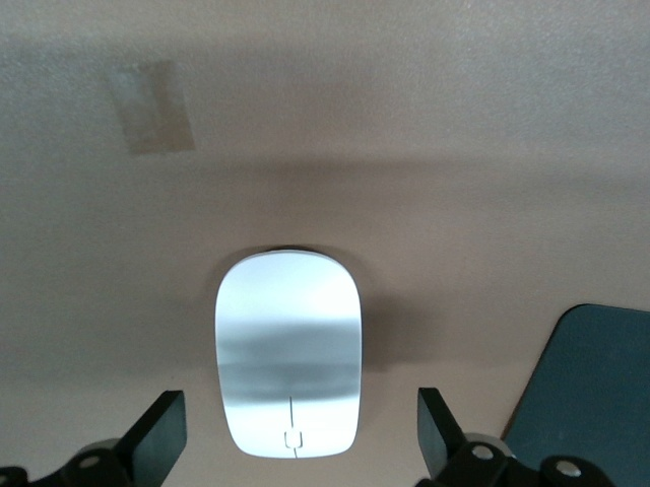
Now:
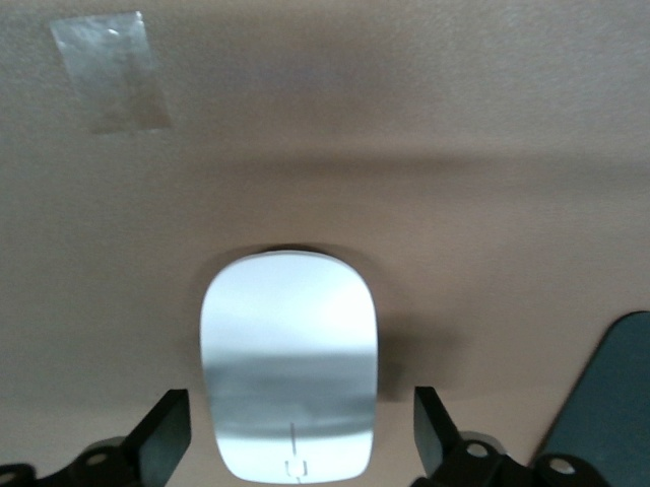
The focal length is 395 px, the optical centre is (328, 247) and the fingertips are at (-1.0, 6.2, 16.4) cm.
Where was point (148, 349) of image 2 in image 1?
[167, 334]
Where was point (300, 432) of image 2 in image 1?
[297, 404]
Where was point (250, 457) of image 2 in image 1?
[254, 428]
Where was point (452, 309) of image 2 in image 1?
[425, 300]
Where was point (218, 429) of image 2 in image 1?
[227, 402]
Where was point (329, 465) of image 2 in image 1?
[322, 436]
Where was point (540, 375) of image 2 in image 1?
[504, 359]
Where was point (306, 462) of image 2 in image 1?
[302, 433]
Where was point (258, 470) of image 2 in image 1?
[260, 442]
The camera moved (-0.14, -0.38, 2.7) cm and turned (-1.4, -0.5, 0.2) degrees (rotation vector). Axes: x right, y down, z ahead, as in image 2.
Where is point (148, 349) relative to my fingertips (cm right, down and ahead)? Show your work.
Same point in image 1: (167, 334)
Lens distortion: small
Without the rotation = (167, 334) rotated by (1.4, 0.5, -0.2) degrees = (172, 324)
Parallax in y = 324 - 349 = -25 px
Pixels from centre = 324 - 247 = 77 px
Depth = (focal length × move down - pixels from centre × move ahead) / parallax = (395 × (-0.38) - 77 × 2.7) / (-25) = (-150.1 - 207.9) / (-25) = -358 / (-25) = 14.3 cm
Right of the camera = (x - centre x) × depth / focal length = (148 - 328) × 14.3 / 395 = -6.5 cm
Down from the camera = (y - centre y) × depth / focal length = (349 - 247) × 14.3 / 395 = 3.7 cm
From the fingertips = (right, down, depth) - fingertips = (-6.5, 3.7, 14.3) - (-1.0, 6.2, 16.4) = (-5.5, -2.5, -2.1) cm
Between the fingers? no
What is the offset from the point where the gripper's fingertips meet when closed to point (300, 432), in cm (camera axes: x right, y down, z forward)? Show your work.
Same point in image 1: (297, 404)
Lens distortion: small
Without the rotation = (297, 404) rotated by (1.4, 0.5, -0.2) degrees = (301, 393)
Parallax in y = 393 - 432 = -39 px
Pixels from centre = 393 - 247 = 146 px
Depth = (focal length × move down - pixels from centre × move ahead) / parallax = (395 × (-0.38) - 146 × 2.7) / (-39) = (-150.1 - 394.2) / (-39) = -544.3 / (-39) = 14.0 cm
Right of the camera = (x - centre x) × depth / focal length = (300 - 328) × 14.0 / 395 = -1.0 cm
Down from the camera = (y - centre y) × depth / focal length = (432 - 247) × 14.0 / 395 = 6.6 cm
From the fingertips = (right, down, depth) - fingertips = (-1.0, 6.6, 14.0) - (-1.0, 6.2, 16.4) = (0.0, 0.4, -2.4) cm
Between the fingers? maybe
